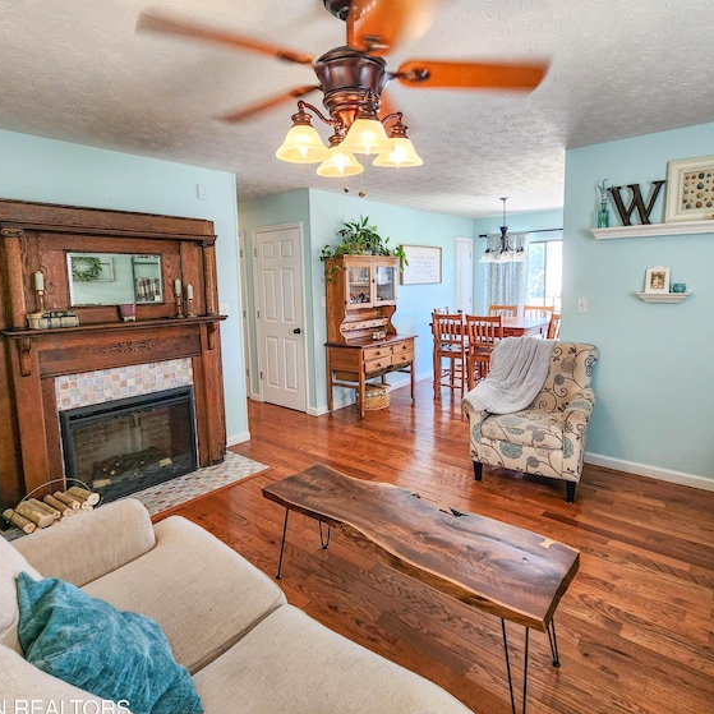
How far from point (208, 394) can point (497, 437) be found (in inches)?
87.1

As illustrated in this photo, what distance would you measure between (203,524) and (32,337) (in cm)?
150

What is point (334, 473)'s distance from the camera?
2382 mm

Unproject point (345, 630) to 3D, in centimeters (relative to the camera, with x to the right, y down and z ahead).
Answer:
(-4, 113, 191)

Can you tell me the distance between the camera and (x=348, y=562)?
2.37 m

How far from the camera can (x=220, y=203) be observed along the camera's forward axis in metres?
3.75

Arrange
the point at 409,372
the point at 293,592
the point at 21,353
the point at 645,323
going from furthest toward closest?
the point at 409,372
the point at 645,323
the point at 21,353
the point at 293,592

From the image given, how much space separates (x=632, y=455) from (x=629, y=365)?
2.20 ft

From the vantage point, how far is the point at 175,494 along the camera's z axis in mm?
3180

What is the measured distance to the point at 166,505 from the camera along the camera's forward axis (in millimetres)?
3042

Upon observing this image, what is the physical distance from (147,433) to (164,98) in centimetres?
227

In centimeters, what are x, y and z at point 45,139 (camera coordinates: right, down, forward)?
(-193, -135, 277)

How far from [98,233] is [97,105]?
33.6 inches

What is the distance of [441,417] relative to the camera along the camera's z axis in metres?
4.73

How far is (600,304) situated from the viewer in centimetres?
329

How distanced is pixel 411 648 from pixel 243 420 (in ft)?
9.02

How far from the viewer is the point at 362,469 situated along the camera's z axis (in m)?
3.49

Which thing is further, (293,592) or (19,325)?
(19,325)

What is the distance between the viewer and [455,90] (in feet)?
6.75

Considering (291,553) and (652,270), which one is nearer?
(291,553)

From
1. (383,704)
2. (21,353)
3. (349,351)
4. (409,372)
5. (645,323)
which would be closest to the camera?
(383,704)

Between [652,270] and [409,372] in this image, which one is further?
[409,372]

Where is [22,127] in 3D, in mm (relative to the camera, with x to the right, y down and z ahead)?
(-1928, -1331, 2574)
